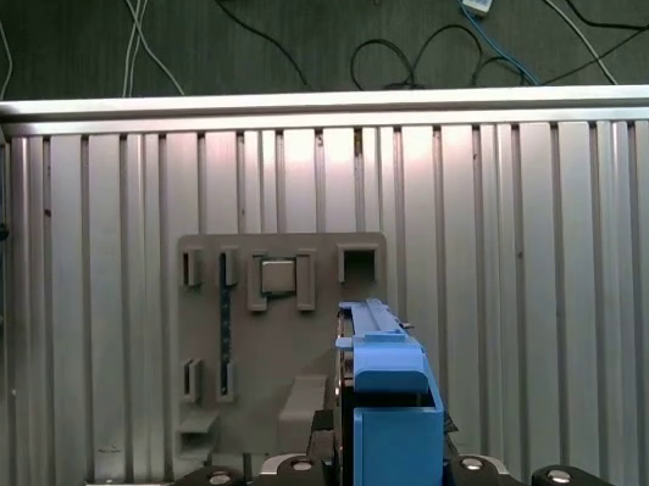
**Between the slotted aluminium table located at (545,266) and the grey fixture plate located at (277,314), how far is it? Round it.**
0.28 metres

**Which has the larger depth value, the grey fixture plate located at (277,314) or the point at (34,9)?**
The point at (34,9)

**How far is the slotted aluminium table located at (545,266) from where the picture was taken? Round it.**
0.48 metres

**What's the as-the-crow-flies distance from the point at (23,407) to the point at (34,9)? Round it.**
1.34 metres

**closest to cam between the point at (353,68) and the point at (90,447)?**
The point at (90,447)

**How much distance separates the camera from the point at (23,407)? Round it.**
0.50 metres

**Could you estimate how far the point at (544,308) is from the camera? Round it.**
0.48 metres

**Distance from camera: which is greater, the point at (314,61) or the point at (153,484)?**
The point at (314,61)

